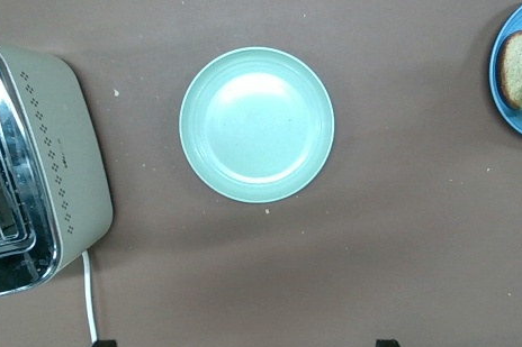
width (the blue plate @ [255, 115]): 198 mm
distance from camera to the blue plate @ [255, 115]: 573 mm
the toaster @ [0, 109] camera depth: 391 mm
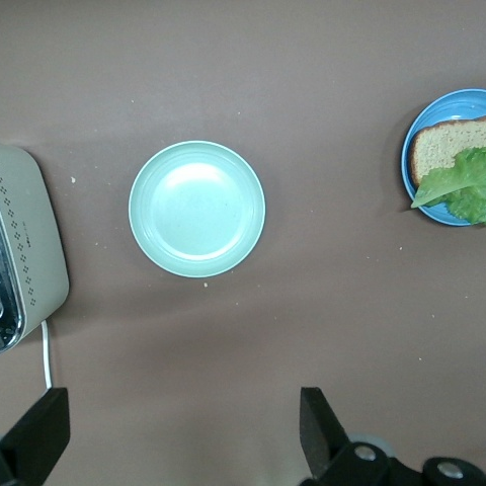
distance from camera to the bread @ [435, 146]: 578 mm
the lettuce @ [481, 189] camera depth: 569 mm
